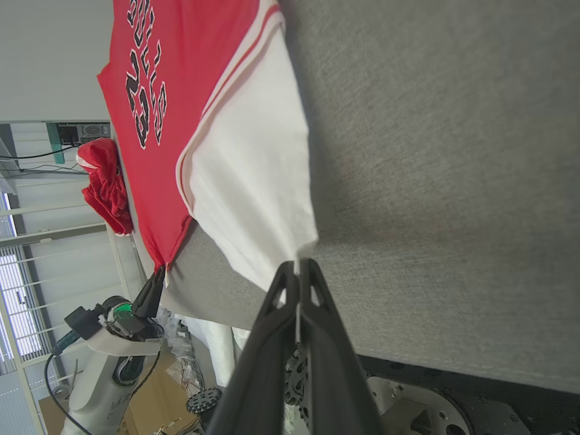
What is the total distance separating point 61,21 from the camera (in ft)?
2.309

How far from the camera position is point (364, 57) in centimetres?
10.4

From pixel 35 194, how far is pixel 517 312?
8.555 ft

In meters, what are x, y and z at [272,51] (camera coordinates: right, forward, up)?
(-0.007, 0.130, 0.070)

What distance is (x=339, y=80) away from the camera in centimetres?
11.4

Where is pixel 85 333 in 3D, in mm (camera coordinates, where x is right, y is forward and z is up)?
(-266, 373, -151)

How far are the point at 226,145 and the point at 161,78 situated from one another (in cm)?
13.4

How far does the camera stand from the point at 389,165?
0.104 m

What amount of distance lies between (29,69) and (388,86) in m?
1.072

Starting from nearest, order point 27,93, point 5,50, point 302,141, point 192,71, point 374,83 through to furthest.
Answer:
1. point 374,83
2. point 302,141
3. point 192,71
4. point 5,50
5. point 27,93

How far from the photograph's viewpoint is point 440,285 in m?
0.098

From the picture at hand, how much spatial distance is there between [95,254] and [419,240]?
2.547 meters

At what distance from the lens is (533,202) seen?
0.243 feet

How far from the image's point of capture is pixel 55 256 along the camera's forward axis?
2026 millimetres

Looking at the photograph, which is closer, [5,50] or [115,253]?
[5,50]

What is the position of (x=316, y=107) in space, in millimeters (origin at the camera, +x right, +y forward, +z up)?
(11, 124, 44)

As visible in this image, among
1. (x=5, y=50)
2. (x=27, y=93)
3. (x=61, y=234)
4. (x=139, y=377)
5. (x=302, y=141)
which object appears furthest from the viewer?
(x=61, y=234)

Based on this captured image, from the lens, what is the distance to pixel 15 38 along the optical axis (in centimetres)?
70.3

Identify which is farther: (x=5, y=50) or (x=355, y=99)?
(x=5, y=50)

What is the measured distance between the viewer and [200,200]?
193 mm

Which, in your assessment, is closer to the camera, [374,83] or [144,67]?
[374,83]

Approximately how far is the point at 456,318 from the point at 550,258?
0.114ft

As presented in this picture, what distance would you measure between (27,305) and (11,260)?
12.40 inches
